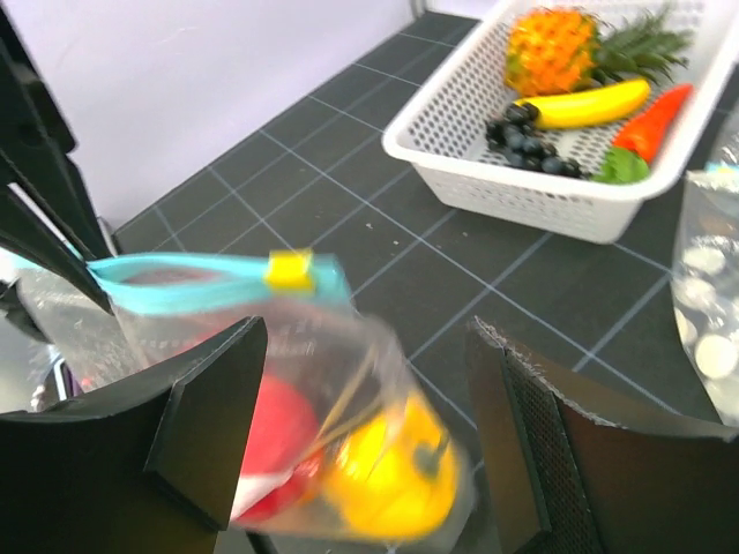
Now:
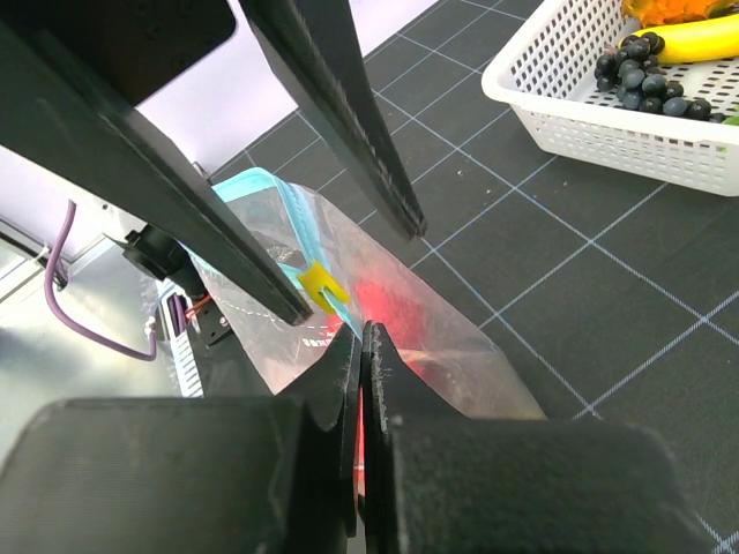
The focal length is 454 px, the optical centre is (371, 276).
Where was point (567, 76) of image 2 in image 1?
[461, 138]
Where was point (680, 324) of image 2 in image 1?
[571, 361]
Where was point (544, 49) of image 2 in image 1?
[438, 113]
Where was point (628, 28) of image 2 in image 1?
[510, 98]
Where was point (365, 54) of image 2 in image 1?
[277, 114]
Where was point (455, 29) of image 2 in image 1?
[362, 93]
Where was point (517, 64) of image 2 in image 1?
[415, 125]
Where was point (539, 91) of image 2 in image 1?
[437, 151]
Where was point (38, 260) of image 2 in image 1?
out of view
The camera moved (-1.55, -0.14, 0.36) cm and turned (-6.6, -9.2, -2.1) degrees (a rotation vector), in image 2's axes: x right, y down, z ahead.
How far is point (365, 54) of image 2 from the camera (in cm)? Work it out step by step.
In image 1: (277, 114)
Lens distortion: small
Corrected for the turn = (277, 114) rotated by (6.6, 9.2, 2.1) degrees = (356, 54)
Parallax in x = 356 − 365 = -9 px, too small to triangulate
Depth by eye ≈ 76.5 cm
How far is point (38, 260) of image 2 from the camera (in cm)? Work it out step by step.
In image 1: out of view, so can't triangulate
Depth by eye ≈ 75.9 cm
